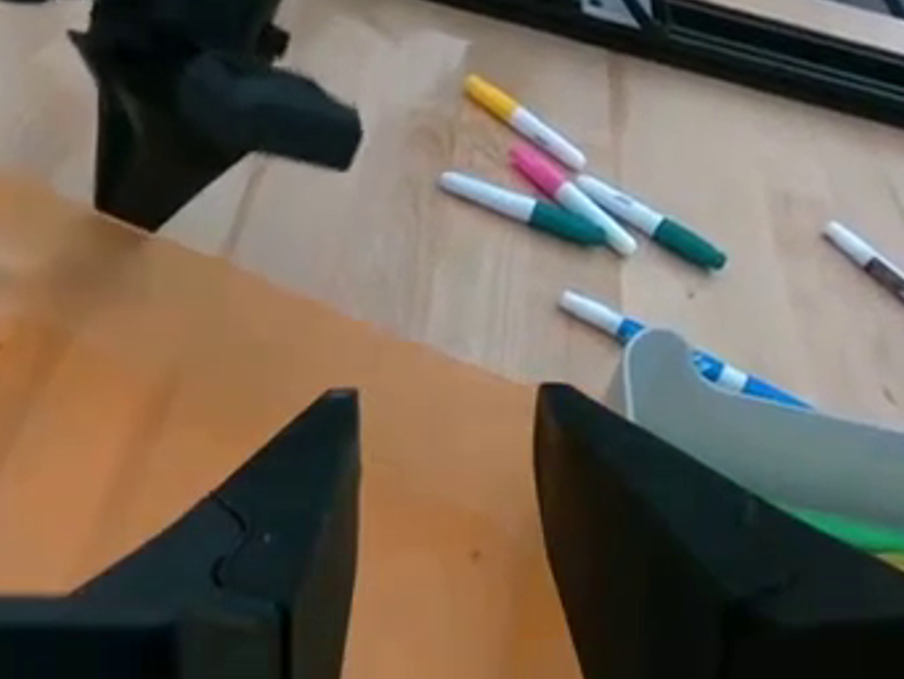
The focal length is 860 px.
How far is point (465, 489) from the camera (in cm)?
32.8
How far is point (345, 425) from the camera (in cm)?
9.2
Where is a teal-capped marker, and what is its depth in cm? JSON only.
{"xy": [621, 202], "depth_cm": 45.9}
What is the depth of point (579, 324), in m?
0.402
